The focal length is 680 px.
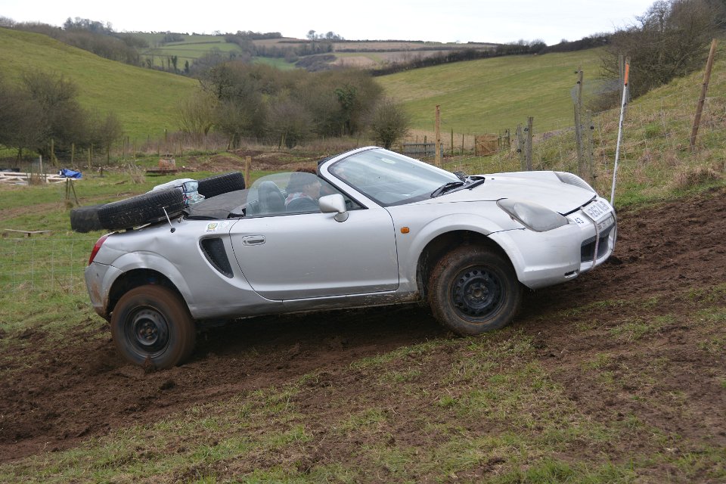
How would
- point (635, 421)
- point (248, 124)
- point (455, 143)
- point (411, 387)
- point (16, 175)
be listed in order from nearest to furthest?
1. point (635, 421)
2. point (411, 387)
3. point (16, 175)
4. point (455, 143)
5. point (248, 124)

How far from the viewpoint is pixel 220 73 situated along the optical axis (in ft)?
216

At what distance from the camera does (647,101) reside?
2208 cm

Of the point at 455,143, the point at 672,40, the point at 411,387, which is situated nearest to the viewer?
the point at 411,387

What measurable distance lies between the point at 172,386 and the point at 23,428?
4.07ft

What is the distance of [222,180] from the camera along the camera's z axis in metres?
7.82

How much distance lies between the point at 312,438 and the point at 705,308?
126 inches

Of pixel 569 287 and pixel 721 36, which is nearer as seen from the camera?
pixel 569 287

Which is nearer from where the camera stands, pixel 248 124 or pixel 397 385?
pixel 397 385

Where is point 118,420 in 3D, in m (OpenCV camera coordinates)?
(-2.01, 1.47, 5.55)

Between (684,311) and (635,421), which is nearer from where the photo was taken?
(635,421)

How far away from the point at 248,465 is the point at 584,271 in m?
3.23

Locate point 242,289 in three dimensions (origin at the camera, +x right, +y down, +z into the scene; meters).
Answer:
(-1.11, 0.44, 6.22)

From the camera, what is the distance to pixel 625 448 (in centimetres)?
337

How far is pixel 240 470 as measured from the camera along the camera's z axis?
394 centimetres

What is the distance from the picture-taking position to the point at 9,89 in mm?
47156

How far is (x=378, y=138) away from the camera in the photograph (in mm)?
53031

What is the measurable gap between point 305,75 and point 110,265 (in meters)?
75.4

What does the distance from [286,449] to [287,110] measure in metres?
59.4

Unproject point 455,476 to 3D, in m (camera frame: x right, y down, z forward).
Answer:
(0.46, 1.17, 3.38)

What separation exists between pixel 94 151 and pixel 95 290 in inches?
1932

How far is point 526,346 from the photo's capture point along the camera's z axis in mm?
5137

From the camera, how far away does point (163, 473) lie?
4129mm
